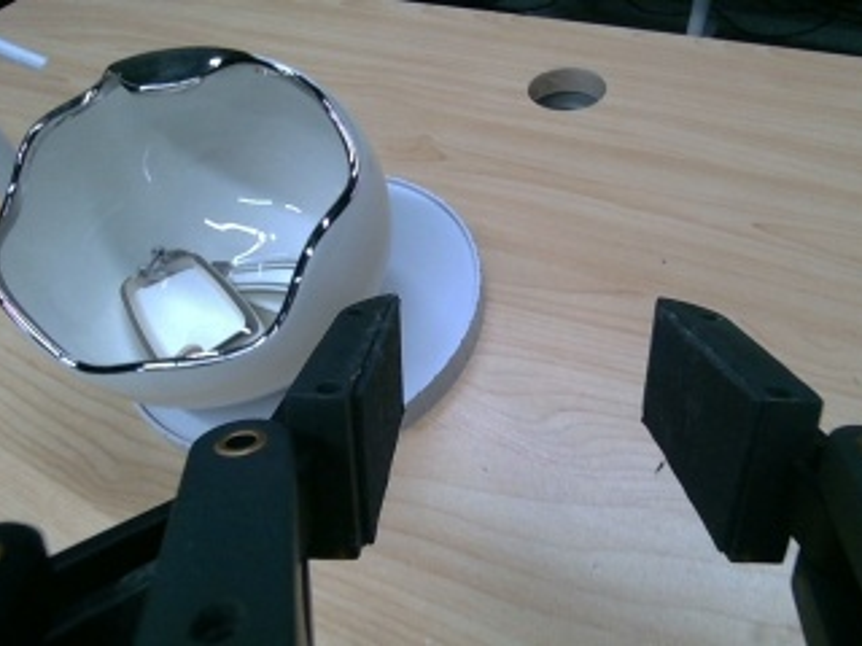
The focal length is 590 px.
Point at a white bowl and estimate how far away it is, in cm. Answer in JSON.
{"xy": [192, 224], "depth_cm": 25.8}
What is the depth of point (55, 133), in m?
0.212
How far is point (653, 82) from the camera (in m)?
0.370
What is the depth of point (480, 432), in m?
0.236
